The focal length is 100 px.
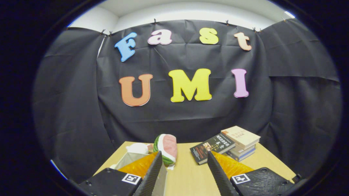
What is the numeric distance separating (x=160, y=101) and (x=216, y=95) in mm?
500

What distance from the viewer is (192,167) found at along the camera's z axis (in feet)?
1.527

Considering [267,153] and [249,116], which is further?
[249,116]

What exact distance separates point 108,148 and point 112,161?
1.471 ft

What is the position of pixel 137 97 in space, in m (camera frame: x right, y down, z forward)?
(-0.350, -0.011, 0.932)

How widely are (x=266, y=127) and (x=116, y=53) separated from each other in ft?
6.406

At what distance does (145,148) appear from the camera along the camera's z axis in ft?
1.952

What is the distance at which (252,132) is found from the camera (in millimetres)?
839

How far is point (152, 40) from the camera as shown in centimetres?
87.4

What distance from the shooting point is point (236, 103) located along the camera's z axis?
0.846 metres

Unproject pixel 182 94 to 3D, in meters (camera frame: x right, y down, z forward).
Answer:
(0.068, -0.031, 0.908)

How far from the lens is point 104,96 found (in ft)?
2.976

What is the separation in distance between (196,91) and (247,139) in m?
0.603

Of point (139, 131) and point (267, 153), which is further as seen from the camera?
point (139, 131)

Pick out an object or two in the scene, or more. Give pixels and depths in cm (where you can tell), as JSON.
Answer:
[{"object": "dark book", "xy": [212, 147], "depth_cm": 55.0}, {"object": "watermelon-patterned plush", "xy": [166, 148], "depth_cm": 54.7}, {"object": "pale grey storage box", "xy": [160, 186]}, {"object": "wooden table", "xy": [188, 186]}]

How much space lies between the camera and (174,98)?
2.970ft

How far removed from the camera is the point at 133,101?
3.058 feet
